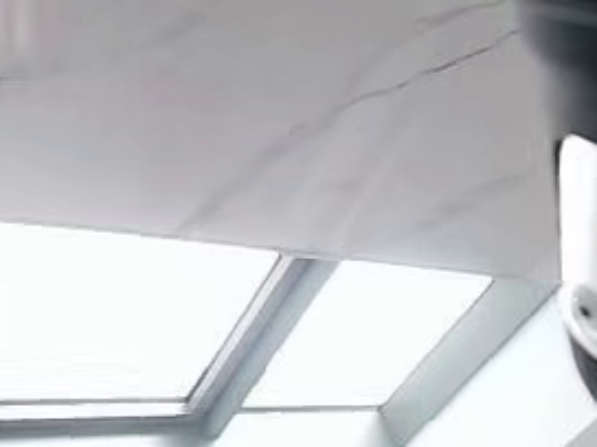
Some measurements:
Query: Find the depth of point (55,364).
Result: 83.3 in
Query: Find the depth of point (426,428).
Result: 104.1 in
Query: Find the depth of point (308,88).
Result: 49.2 in
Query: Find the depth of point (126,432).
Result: 92.1 in
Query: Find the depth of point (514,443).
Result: 92.2 in
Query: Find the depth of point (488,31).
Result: 50.9 in
